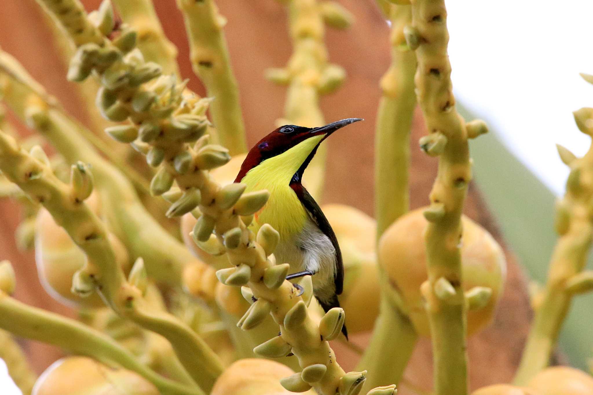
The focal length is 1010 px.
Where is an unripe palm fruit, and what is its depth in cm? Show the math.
Pixel: (357, 265)
Endpoints: (349, 206), (365, 330)
Size in the image = √((365 − 349)² + (330 − 206)²) = 125 px
Actual size ≈ 4.7 cm
Depth = focal length × actual size / size in the image = 1010 × 4.7 / 125 = 38.0 cm
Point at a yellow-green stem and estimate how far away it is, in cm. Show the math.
Pixel: (391, 199)
Endpoints: (385, 383), (400, 7)
Size in the image = √((400 − 385)² + (383 − 7)²) = 376 px
Actual size ≈ 13.5 cm
Depth = focal length × actual size / size in the image = 1010 × 13.5 / 376 = 36.3 cm
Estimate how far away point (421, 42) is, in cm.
25.6
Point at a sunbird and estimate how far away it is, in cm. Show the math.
Pixel: (297, 207)
Endpoints: (277, 128), (347, 336)
Size in the image = √((347 − 277)² + (336 − 128)²) = 219 px
Actual size ≈ 6.0 cm
Depth = focal length × actual size / size in the image = 1010 × 6.0 / 219 = 27.7 cm
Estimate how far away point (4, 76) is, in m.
0.439
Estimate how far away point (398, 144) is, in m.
0.365
